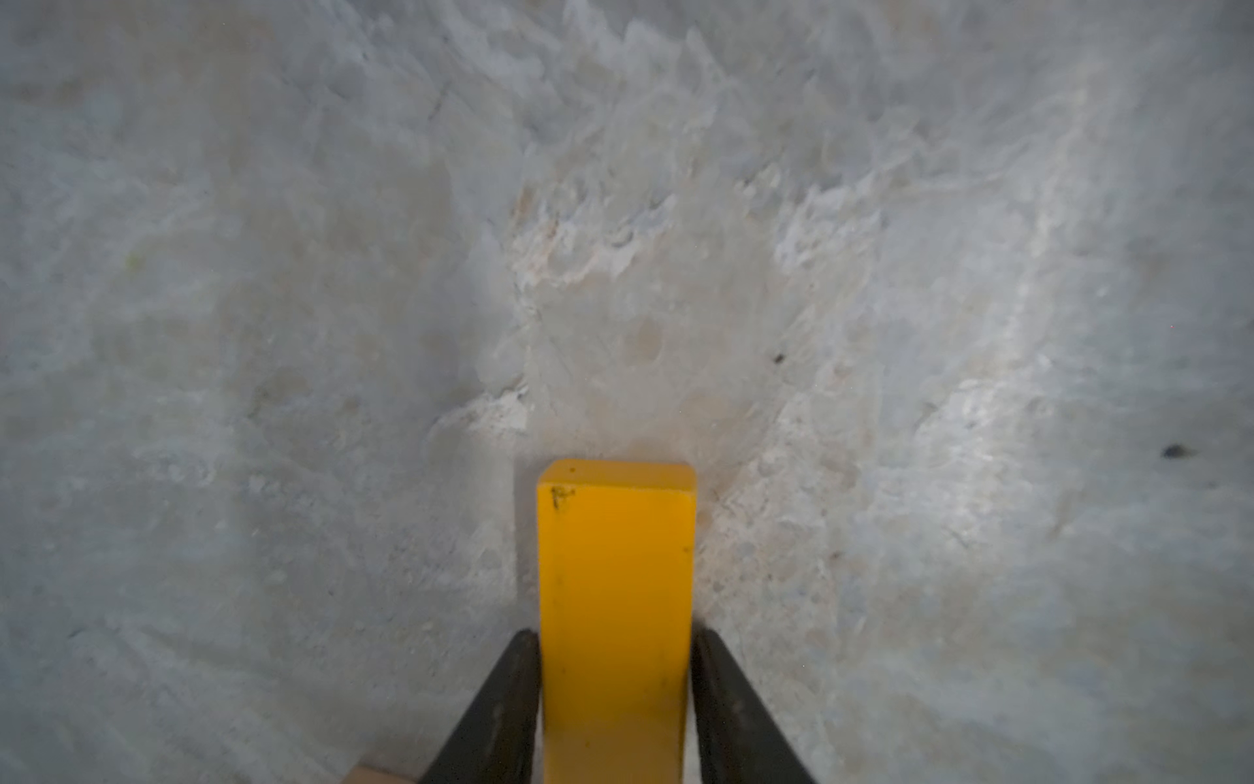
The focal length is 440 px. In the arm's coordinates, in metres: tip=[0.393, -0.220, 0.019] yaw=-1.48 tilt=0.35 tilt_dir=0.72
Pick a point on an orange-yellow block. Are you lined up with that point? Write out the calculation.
Orange-yellow block: pixel (615, 576)
Going straight down, the gripper lands at: (619, 647)
Gap right in the image ≈ 0.002 m
Gap up in the image ≈ 0.023 m
Image right, in the arm's axes = (cos(yaw), sin(yaw)) = (cos(-1.48), sin(-1.48)) = (0.091, -0.996)
Image up, in the arm's axes = (-sin(yaw), cos(yaw)) = (0.996, 0.091)
Move = gap right × image right + gap up × image up = 0.002 × (0.091, -0.996) + 0.023 × (0.996, 0.091) = (0.023, 0.000) m
Target = tip + move = (0.393, -0.220) + (0.023, 0.000) = (0.416, -0.220) m
Length of the move = √(0.023² + 0.000²) = 0.023 m
Lined up (within 0.02 m)? 0.023 ≥ 0.02, so no
